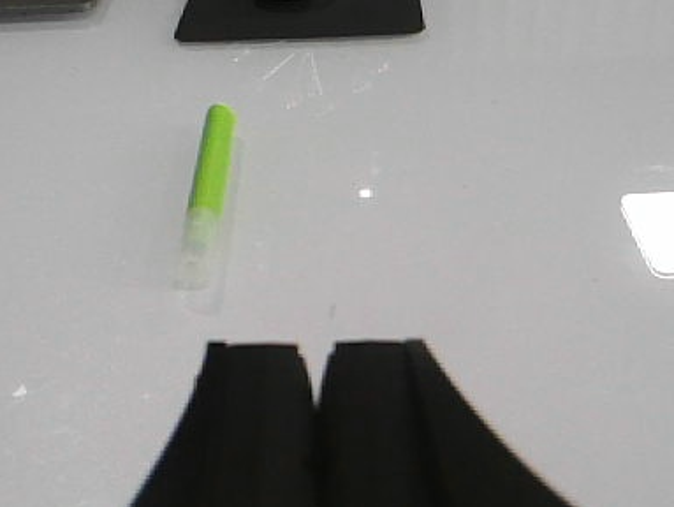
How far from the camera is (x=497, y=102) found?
0.476 meters

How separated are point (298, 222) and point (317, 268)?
3.4 cm

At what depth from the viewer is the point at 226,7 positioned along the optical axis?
23.12 inches

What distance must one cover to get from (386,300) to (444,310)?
0.077 feet

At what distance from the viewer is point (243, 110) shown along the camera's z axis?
1.576 ft

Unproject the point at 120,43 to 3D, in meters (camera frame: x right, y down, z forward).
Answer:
(-0.142, -0.137, 0.553)

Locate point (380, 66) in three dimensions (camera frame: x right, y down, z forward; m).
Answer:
(0.027, -0.113, 0.516)

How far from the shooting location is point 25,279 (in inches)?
14.65

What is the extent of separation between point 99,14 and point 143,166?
20.4 cm

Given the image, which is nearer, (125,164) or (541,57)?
(125,164)

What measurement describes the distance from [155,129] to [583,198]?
0.225m

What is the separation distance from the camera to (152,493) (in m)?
0.087

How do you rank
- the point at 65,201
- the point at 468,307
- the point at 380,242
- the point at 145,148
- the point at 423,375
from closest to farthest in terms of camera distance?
the point at 423,375 → the point at 468,307 → the point at 380,242 → the point at 65,201 → the point at 145,148

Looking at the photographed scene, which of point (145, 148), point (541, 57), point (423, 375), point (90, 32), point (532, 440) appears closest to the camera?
point (423, 375)

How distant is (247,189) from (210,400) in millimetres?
322

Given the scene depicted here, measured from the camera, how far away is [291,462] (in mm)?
94

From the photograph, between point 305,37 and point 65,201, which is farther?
point 305,37

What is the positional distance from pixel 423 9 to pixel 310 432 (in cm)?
51.6

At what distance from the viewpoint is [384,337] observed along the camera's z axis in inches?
13.22

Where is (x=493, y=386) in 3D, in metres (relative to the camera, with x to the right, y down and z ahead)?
(0.056, 0.047, 0.319)

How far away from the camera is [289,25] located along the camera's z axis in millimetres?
561

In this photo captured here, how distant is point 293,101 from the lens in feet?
1.592

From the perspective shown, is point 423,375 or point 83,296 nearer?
point 423,375
